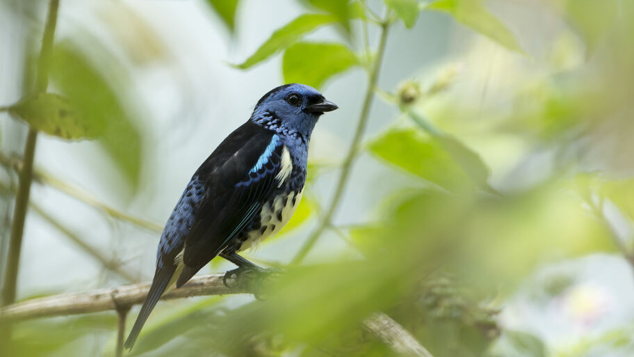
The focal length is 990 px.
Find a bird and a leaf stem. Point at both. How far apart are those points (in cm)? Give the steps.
Bird: pixel (239, 191), depth ≈ 40.2 cm
Leaf stem: pixel (352, 149), depth ≈ 40.2 cm
Difference across the image ≈ 4.9 cm
Depth difference = 40.2 - 40.2 = 0.0 cm
Total distance = √(difference across the image² + depth difference²) = √(4.9² + 0.0²) = 4.9 cm
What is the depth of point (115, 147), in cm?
23.1
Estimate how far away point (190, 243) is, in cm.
38.3
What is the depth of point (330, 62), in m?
0.369
